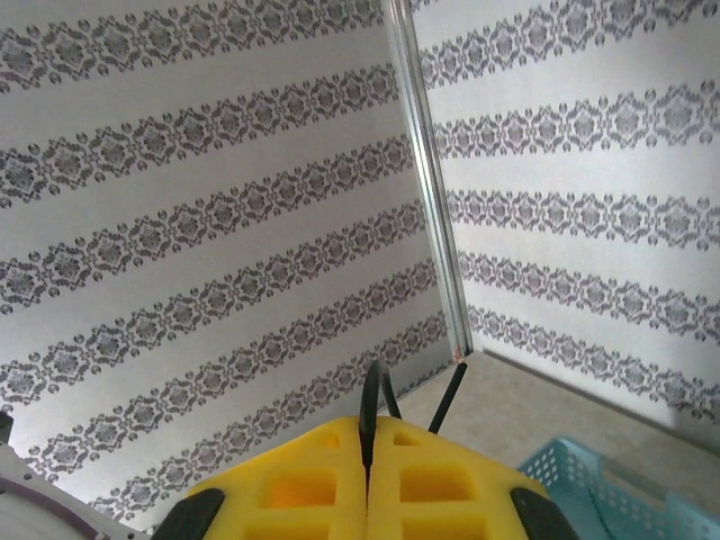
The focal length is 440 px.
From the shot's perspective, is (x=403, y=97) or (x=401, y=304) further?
(x=401, y=304)

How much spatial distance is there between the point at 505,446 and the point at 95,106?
32.04 inches

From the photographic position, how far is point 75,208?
62.2 centimetres

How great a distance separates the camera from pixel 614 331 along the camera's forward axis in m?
0.71

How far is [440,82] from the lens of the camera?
814 mm

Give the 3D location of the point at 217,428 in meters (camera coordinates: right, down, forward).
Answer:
(-0.256, 0.276, 0.793)

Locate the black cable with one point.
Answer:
(370, 396)

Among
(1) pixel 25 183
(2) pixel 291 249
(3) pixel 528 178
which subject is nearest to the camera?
(1) pixel 25 183

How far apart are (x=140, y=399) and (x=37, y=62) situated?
1.658 ft

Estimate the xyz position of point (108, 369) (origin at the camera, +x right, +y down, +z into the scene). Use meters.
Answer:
(-0.391, 0.147, 0.683)

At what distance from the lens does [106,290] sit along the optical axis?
2.172ft

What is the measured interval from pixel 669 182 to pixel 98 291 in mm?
807

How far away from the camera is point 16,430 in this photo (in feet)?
2.08

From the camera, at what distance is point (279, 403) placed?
0.85m

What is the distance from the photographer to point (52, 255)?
0.62 meters

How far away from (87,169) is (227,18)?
1.018 feet

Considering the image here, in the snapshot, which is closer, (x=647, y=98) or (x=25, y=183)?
(x=647, y=98)

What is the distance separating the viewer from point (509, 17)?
2.141 feet
